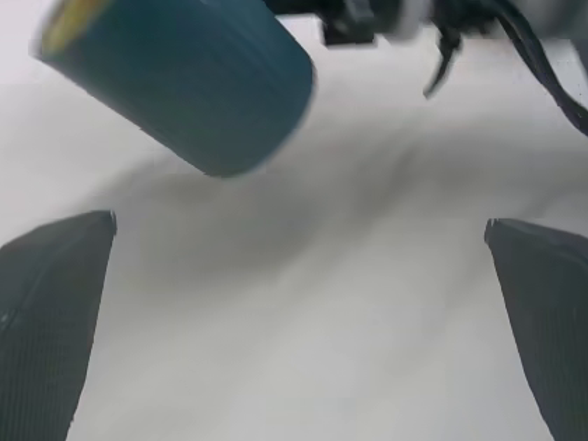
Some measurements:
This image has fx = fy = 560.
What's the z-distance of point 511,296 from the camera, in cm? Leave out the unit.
9.7
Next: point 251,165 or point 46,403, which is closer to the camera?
point 46,403
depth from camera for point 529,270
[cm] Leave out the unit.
9.1
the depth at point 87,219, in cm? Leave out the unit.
9.2
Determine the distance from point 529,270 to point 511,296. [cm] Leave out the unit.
0.8
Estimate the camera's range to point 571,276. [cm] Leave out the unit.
7.9
